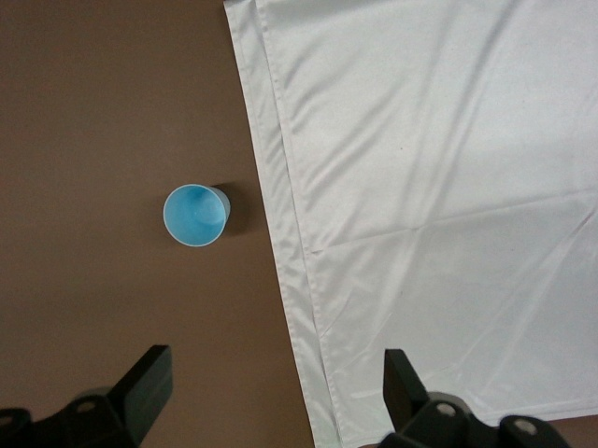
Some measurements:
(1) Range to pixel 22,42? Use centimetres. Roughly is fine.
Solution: Close to 48 cm.
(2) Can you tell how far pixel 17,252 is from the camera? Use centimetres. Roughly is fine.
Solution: About 53 cm from the camera.
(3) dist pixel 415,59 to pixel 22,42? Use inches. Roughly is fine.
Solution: Approximately 21 in.
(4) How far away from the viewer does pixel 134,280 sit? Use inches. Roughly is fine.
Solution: Pixel 134,280 sits about 21 in away.
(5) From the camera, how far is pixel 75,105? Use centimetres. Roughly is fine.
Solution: It's about 49 cm away.
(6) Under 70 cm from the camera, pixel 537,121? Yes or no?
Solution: yes
